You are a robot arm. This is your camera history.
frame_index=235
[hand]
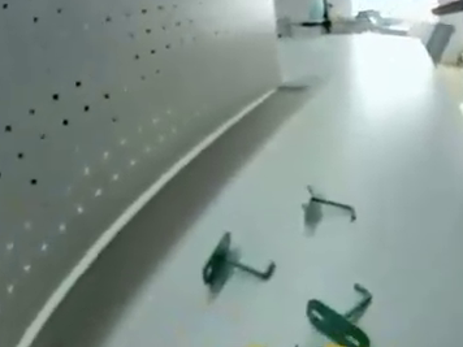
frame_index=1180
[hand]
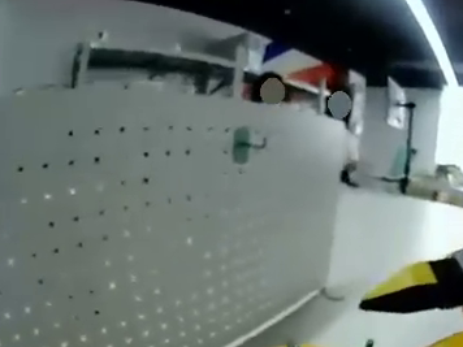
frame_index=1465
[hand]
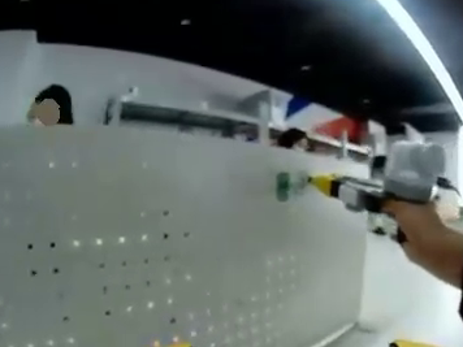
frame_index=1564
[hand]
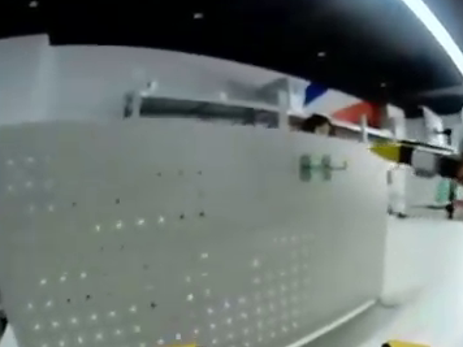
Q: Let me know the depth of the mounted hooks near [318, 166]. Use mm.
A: 442
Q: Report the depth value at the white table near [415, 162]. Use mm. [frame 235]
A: 256
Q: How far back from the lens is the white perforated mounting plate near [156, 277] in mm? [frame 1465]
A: 288
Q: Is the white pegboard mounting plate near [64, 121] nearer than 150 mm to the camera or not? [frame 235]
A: no
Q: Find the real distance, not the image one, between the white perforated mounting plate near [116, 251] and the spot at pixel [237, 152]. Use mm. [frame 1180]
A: 184
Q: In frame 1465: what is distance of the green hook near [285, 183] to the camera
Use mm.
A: 403
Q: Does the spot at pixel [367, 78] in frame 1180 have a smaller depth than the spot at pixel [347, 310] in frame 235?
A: no
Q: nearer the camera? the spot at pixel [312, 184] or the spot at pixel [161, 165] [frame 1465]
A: spot at pixel [161, 165]
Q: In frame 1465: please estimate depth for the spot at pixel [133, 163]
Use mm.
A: 283
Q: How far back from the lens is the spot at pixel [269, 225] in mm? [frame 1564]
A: 390
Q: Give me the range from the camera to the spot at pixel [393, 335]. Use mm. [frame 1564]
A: 382
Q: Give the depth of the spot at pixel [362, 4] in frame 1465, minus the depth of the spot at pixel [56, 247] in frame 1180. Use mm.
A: 1923
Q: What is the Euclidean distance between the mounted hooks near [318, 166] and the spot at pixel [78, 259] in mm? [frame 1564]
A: 375
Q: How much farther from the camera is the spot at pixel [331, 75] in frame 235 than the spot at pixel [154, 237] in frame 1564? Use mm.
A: 307
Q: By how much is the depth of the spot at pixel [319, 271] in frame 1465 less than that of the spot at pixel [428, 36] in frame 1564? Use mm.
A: 2103
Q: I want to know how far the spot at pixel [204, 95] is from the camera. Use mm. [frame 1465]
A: 3128
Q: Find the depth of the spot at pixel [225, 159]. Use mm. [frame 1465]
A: 349
